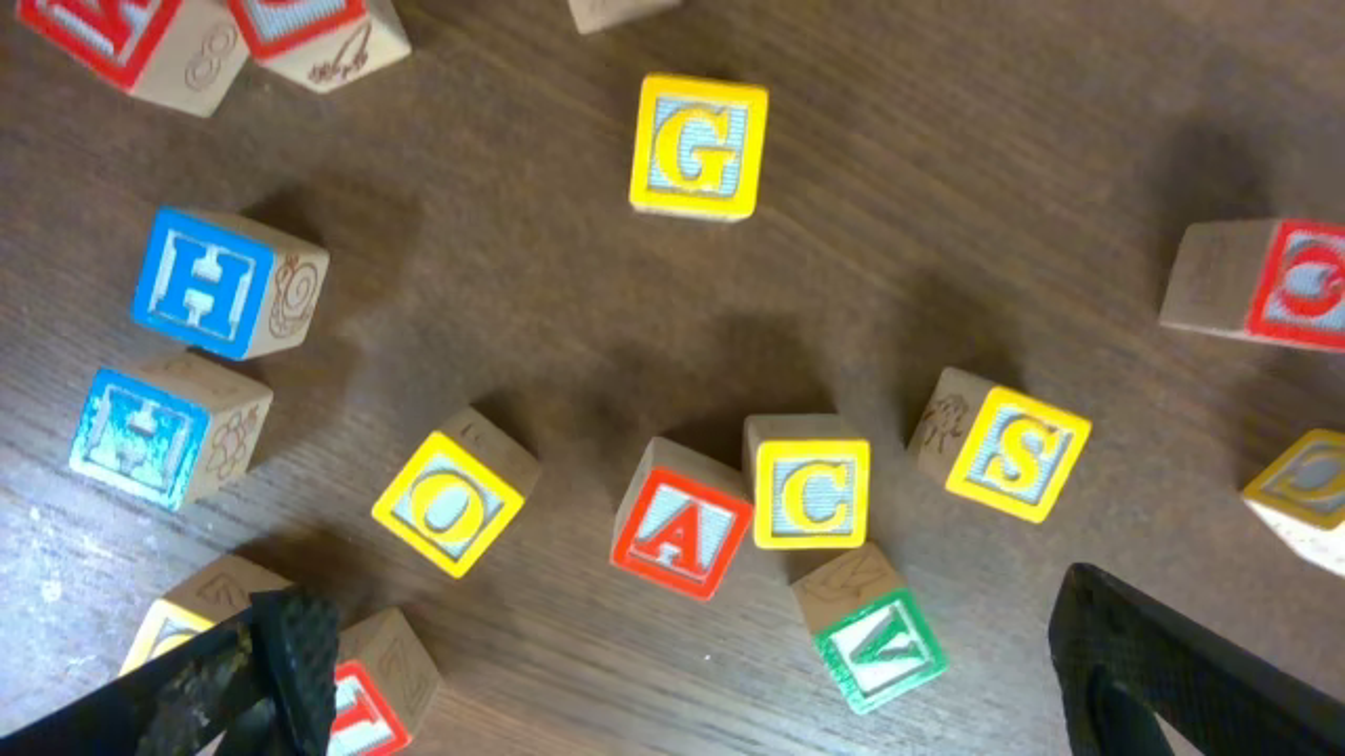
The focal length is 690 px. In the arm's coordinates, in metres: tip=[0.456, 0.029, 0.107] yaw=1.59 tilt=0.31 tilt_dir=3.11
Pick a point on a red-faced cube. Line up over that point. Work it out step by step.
Red-faced cube: pixel (684, 515)
Going straight down, the gripper lands at: (665, 456)
Offset right in the picture: about 0.005 m
Offset up in the picture: about -0.015 m
Picture right, in the arm's axes = (cos(yaw), sin(yaw)) = (cos(1.59), sin(1.59)) = (-0.019, 1.000)
Picture up, in the arm's axes = (-sin(yaw), cos(yaw)) = (-1.000, -0.019)
Move = offset right * picture right + offset up * picture up = 0.005 * (-0.019, 1.000) + (-0.015) * (-1.000, -0.019) = (0.015, 0.005) m
New position = tip + move = (0.456, 0.029) + (0.015, 0.005) = (0.471, 0.034) m
Length of the move = sqrt(0.015^2 + 0.005^2) = 0.016 m
Lined up to begin with (within 0.02 m)? 0.016 < 0.02, so yes
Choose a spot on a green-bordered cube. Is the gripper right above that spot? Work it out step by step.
Green-bordered cube: pixel (866, 622)
Going straight down, the gripper lands at: (665, 456)
Offset right in the picture: about 0.055 m
Offset up in the picture: about -0.046 m
Picture right, in the arm's axes = (cos(yaw), sin(yaw)) = (cos(1.59), sin(1.59)) = (-0.019, 1.000)
Picture up, in the arm's axes = (-sin(yaw), cos(yaw)) = (-1.000, -0.019)
Move = offset right * picture right + offset up * picture up = 0.055 * (-0.019, 1.000) + (-0.046) * (-1.000, -0.019) = (0.045, 0.056) m
New position = tip + move = (0.456, 0.029) + (0.045, 0.056) = (0.501, 0.085) m
Length of the move = sqrt(0.045^2 + 0.056^2) = 0.072 m
Lined up (within 0.02 m)? 0.072 >= 0.02, so no
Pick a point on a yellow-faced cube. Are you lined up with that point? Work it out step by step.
Yellow-faced cube: pixel (702, 116)
Going straight down, the gripper lands at: (665, 456)
Offset right in the picture: about 0.009 m
Offset up in the picture: about 0.086 m
Picture right, in the arm's axes = (cos(yaw), sin(yaw)) = (cos(1.59), sin(1.59)) = (-0.019, 1.000)
Picture up, in the arm's axes = (-sin(yaw), cos(yaw)) = (-1.000, -0.019)
Move = offset right * picture right + offset up * picture up = 0.009 * (-0.019, 1.000) + 0.086 * (-1.000, -0.019) = (-0.086, 0.007) m
New position = tip + move = (0.456, 0.029) + (-0.086, 0.007) = (0.370, 0.036) m
Length of the move = sqrt((-0.086)^2 + 0.007^2) = 0.086 m
Lined up (within 0.02 m)? 0.086 >= 0.02, so no
